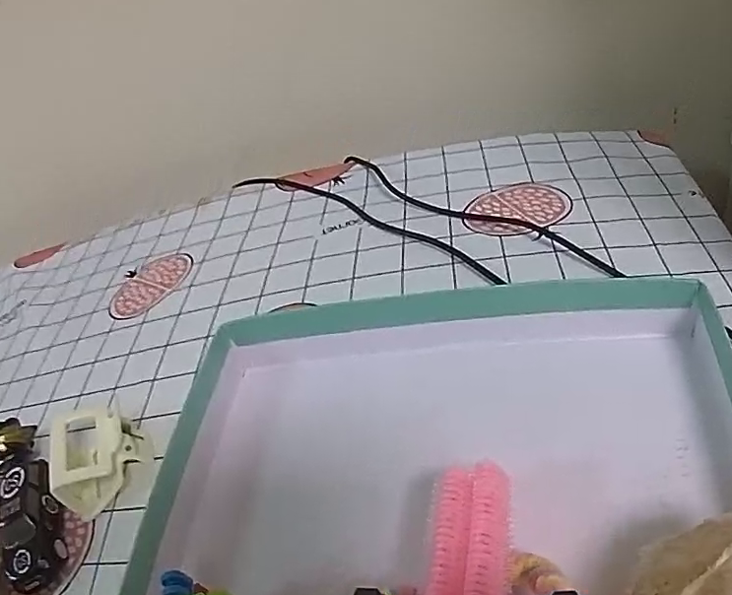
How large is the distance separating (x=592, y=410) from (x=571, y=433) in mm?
15

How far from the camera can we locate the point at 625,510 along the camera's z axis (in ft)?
0.627

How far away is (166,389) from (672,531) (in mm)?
262

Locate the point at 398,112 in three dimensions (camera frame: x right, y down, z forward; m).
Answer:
(0.023, -0.160, 0.507)

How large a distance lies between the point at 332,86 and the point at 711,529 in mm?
453

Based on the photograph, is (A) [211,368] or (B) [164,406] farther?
(B) [164,406]

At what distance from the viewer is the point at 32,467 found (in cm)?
26.8

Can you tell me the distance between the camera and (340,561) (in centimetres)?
20.7

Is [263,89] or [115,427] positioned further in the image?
[263,89]

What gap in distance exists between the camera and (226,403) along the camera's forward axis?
28.6 cm

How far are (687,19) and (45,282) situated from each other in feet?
1.892

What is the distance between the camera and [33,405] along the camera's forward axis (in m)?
0.352

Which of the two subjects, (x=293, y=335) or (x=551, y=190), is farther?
(x=551, y=190)

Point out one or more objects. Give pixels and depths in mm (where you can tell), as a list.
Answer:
- teal-rimmed white box (449, 310): 270 mm
- pink hair roller (464, 571): 160 mm
- black cable (435, 239)

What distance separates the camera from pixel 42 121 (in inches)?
20.71

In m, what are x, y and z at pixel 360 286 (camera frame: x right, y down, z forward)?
(-0.003, -0.007, 0.345)

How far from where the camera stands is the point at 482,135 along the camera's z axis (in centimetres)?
50.9

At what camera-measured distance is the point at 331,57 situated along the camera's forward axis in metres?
0.484
